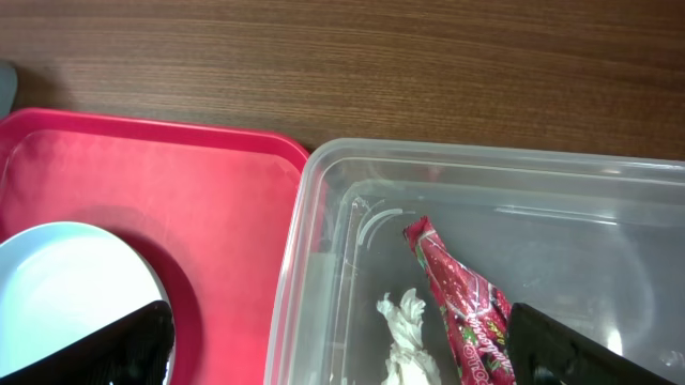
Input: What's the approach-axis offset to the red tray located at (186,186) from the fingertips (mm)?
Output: 176 mm.
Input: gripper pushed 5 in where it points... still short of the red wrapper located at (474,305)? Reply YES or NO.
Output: NO.
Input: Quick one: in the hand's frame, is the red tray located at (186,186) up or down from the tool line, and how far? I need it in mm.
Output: Down by 38 mm.
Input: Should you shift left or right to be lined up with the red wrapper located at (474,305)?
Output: Right.
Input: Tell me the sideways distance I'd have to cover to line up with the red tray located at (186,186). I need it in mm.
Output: Left by 121 mm.
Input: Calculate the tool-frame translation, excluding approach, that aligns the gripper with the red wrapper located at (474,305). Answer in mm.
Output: Right by 83 mm, down by 81 mm.
